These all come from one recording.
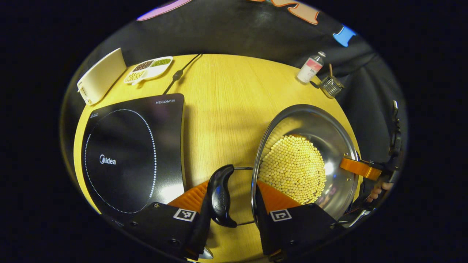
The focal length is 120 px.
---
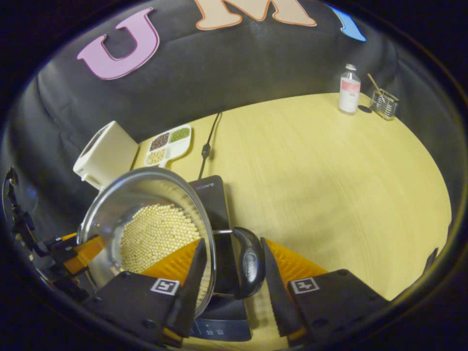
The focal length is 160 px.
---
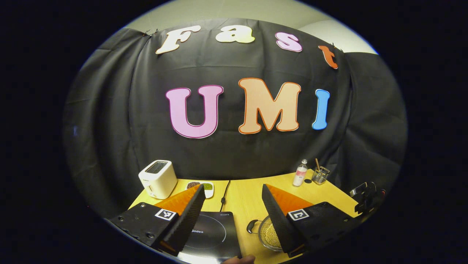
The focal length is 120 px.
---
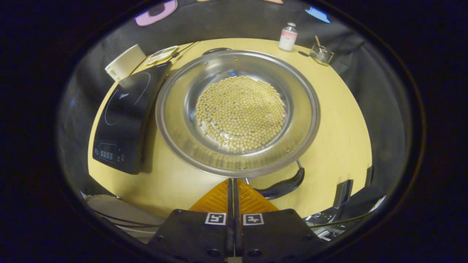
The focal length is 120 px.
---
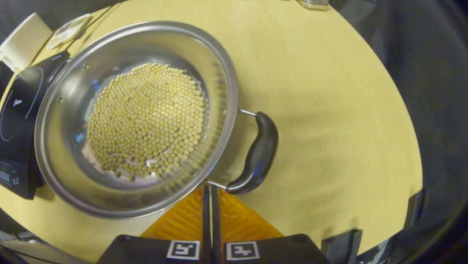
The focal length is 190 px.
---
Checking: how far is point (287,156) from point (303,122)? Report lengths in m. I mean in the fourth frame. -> 0.079
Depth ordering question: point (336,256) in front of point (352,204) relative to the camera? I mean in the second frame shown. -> Yep.
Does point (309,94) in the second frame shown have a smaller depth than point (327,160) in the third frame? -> Yep.
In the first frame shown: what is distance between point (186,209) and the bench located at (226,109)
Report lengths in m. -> 0.204
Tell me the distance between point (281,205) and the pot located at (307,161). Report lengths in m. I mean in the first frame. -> 0.150
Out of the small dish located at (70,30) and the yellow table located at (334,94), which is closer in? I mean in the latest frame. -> yellow table
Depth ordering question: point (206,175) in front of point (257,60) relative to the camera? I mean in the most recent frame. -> Yep.
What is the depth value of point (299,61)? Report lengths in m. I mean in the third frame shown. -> 0.488
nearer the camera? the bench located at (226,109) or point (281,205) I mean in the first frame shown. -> point (281,205)
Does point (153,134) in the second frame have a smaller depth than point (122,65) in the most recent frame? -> Nope.
